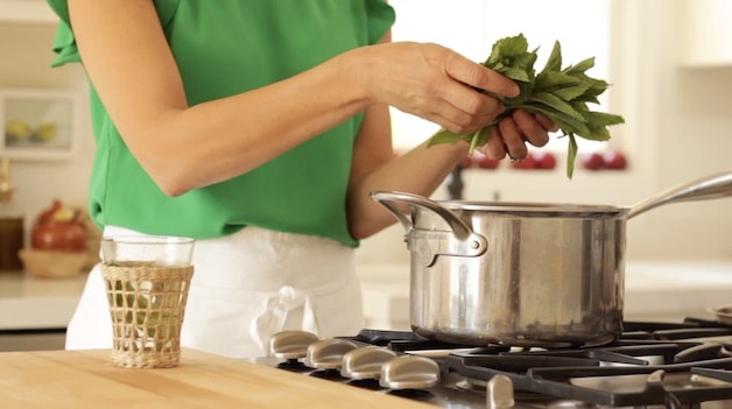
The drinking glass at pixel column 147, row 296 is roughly 0.07 metres across.
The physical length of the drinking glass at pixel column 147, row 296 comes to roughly 0.12 metres.
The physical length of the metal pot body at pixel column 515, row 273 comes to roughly 0.20 metres.
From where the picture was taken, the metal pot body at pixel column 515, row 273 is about 1.92 metres away.
